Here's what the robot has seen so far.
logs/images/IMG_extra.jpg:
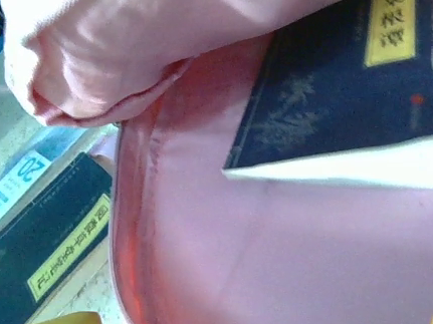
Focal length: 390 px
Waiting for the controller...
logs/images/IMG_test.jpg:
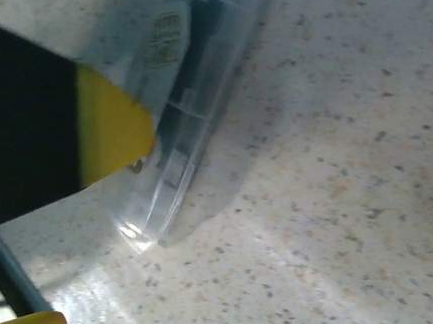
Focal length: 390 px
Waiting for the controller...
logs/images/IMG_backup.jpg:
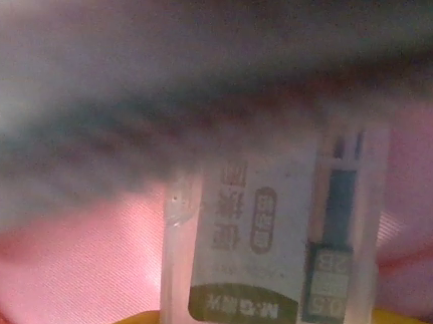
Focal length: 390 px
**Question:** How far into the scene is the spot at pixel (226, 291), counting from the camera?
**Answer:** 7.9 cm

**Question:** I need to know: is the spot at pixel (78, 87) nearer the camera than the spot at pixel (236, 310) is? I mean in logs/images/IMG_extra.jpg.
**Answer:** nope

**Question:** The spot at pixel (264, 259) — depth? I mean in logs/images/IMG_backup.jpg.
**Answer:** 7.8 cm

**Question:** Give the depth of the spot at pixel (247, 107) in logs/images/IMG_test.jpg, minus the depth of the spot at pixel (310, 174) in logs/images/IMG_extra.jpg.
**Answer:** -6.2 cm

